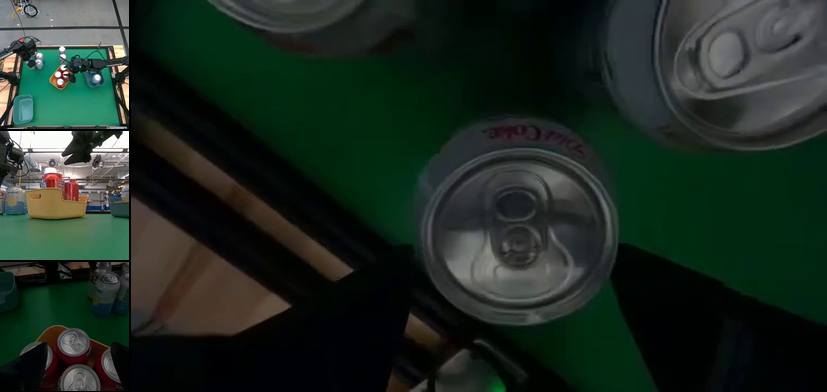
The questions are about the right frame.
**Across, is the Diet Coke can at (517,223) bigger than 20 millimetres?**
yep

